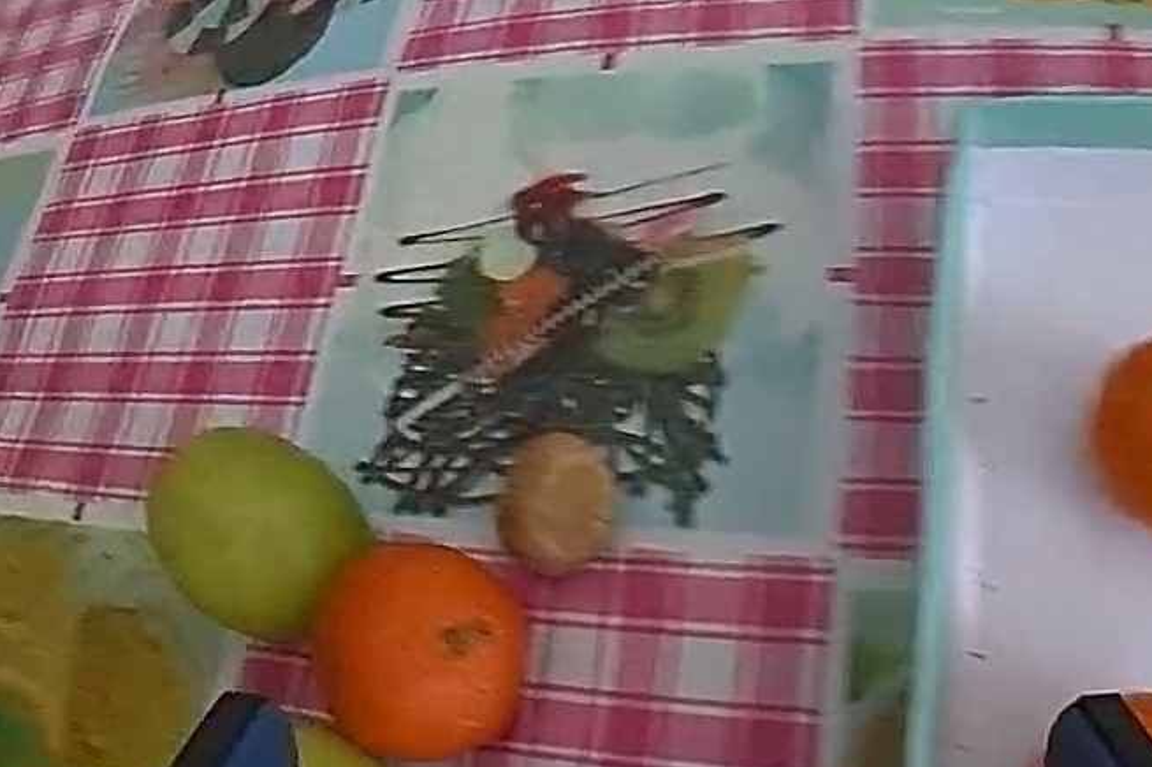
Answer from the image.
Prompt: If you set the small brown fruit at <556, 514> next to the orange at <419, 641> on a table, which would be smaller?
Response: the small brown fruit

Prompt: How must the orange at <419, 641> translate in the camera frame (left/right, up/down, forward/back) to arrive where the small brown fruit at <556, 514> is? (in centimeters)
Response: 2.2 cm to the right, 2.0 cm up and 1.9 cm forward

